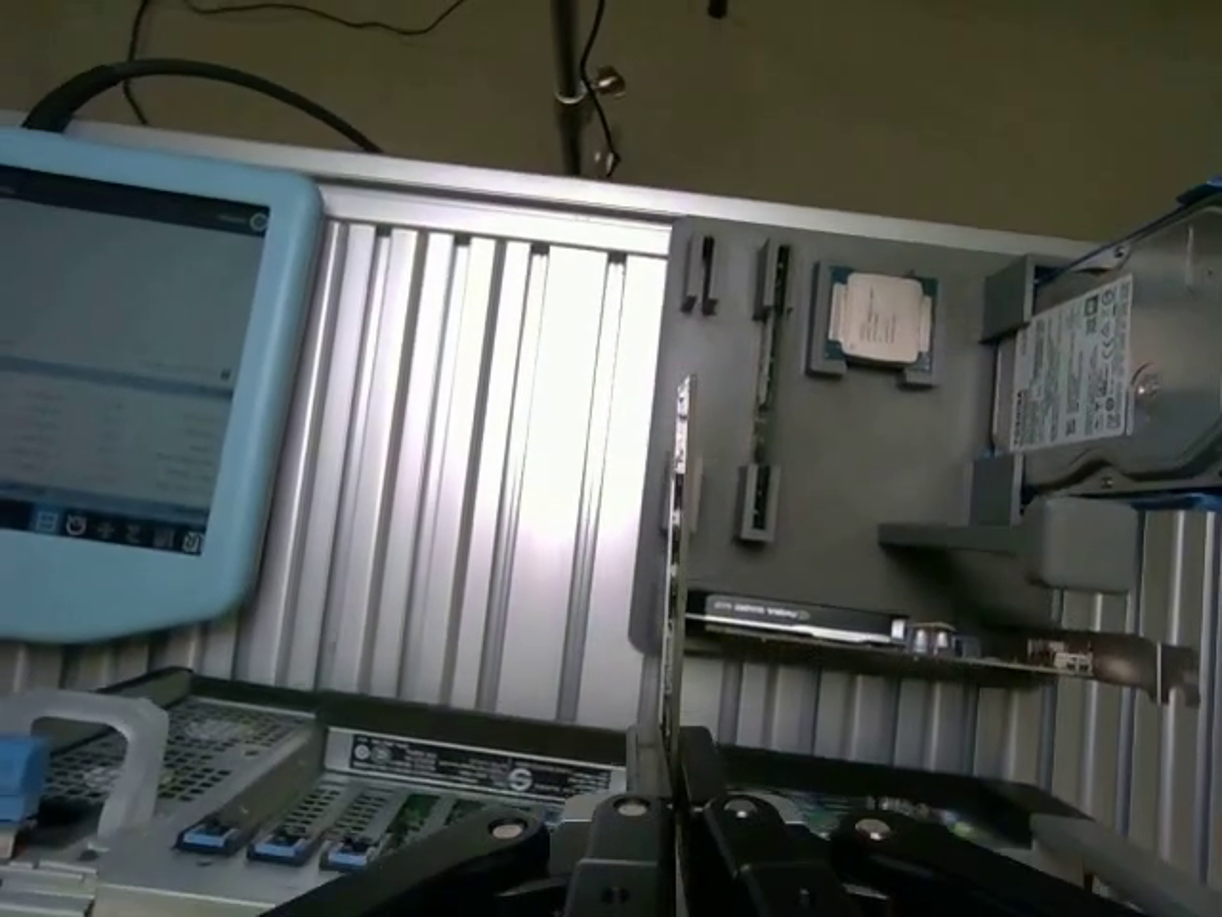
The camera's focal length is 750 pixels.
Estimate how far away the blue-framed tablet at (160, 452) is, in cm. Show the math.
Physical size ≈ 21.6 cm
Endpoints: (160, 153), (160, 627)
Apparent size = 627 - 153 = 474 px
Distance from the camera = focal length · physical size / apparent size = 750 · 21.6 / 474 = 34.2 cm
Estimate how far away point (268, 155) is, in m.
0.38
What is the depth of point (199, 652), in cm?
35.9
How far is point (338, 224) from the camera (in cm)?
37.9
